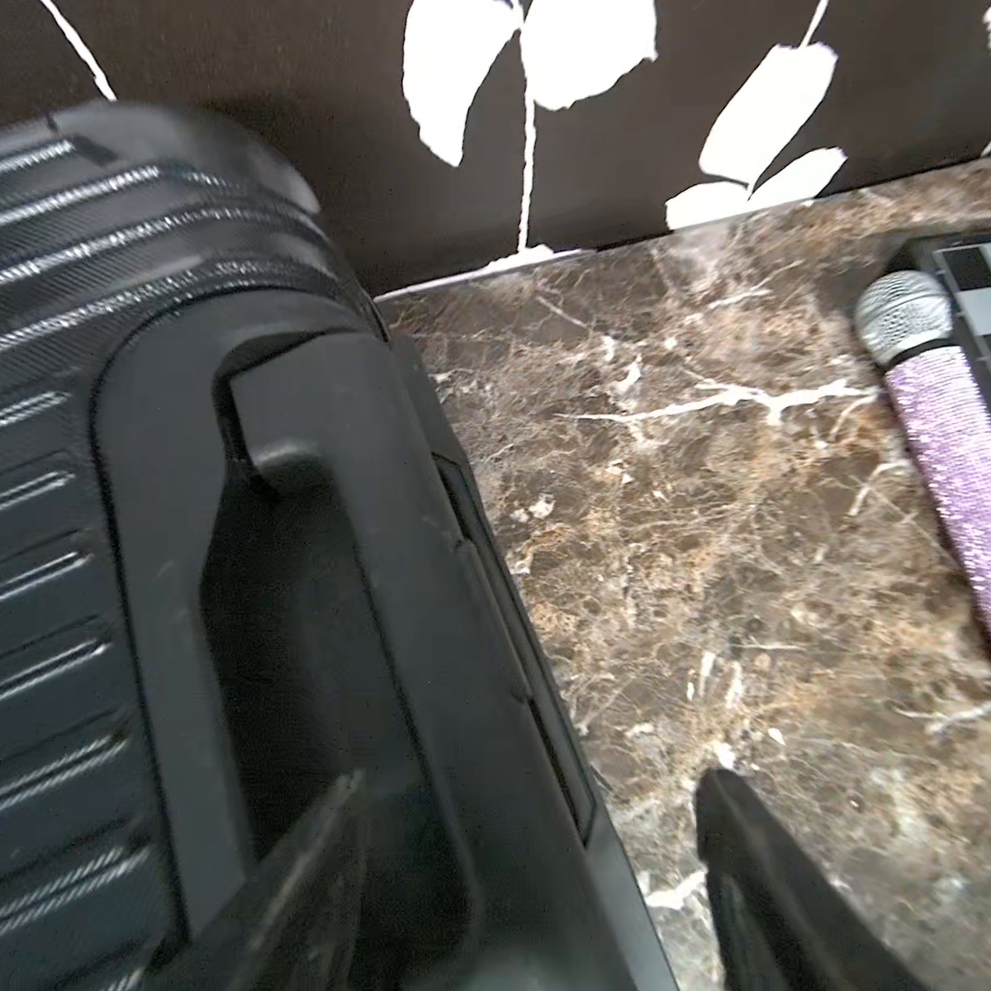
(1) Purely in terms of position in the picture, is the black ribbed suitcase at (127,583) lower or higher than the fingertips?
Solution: higher
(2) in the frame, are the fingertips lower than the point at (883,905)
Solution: no
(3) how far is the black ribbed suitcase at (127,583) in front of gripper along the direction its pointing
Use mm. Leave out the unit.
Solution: 32
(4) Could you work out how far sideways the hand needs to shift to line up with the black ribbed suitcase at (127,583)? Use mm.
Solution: 83 to the left
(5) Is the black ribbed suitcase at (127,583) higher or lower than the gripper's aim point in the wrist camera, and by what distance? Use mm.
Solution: 18 up
